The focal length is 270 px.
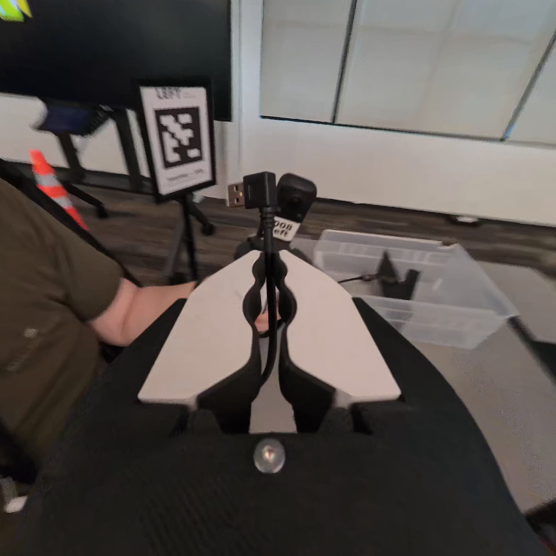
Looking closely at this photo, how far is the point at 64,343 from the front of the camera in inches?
13.19

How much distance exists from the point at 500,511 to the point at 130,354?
8.7 cm

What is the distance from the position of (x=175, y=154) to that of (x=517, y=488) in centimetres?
93.3

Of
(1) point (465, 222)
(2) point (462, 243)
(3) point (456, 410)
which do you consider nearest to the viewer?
(3) point (456, 410)

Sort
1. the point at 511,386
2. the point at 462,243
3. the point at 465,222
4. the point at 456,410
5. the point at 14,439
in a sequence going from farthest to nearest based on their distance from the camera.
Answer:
the point at 465,222 > the point at 462,243 > the point at 511,386 > the point at 14,439 > the point at 456,410

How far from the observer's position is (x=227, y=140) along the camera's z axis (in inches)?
92.07

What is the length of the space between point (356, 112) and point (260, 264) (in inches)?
113.31

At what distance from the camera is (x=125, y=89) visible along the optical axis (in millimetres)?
1210

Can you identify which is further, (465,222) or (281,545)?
(465,222)

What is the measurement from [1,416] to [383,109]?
9.795ft

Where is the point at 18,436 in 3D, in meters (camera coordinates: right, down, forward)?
(-0.272, 0.164, 0.281)

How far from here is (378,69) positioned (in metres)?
2.235

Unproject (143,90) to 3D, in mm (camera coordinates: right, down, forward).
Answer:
(-317, -447, 606)

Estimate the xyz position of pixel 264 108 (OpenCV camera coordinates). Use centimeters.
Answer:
(-13.3, -164.1, 248.7)

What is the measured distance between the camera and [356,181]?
274.1 cm

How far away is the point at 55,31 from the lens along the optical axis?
1.107 meters

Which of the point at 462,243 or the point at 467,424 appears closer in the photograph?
the point at 467,424

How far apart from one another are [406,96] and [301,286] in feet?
9.754

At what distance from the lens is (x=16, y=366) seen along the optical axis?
0.284 m

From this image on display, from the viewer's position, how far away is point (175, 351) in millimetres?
76

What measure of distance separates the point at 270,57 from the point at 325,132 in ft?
2.588

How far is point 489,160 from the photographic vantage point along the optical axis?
8.163 ft

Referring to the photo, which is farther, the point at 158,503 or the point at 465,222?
the point at 465,222
